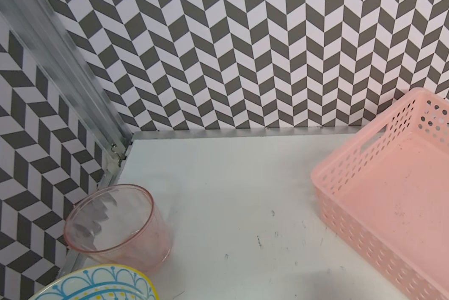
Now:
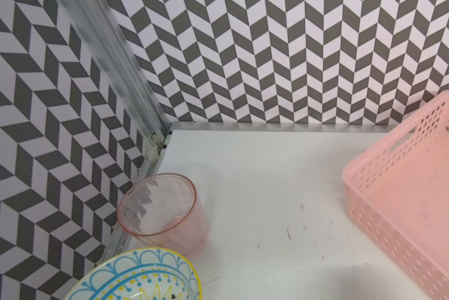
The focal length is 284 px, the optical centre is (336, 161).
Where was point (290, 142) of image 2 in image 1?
[262, 147]
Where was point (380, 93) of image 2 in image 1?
[350, 93]
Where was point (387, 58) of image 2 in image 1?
[355, 58]
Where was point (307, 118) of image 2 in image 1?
[279, 122]
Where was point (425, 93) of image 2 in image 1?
[396, 91]
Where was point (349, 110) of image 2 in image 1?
[321, 112]
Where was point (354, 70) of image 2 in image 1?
[323, 70]
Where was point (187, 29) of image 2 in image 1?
[144, 33]
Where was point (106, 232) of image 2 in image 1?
[60, 253]
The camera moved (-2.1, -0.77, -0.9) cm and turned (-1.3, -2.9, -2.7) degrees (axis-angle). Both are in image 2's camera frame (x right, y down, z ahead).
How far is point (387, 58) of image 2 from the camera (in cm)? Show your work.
Same point in image 1: (355, 58)
Lens distortion: small, but non-square pixels can throw off triangulation
Depth ≈ 44.3 cm
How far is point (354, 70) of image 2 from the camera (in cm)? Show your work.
Same point in image 1: (323, 70)
Lens distortion: small, but non-square pixels can throw off triangulation
Depth ≈ 45.4 cm
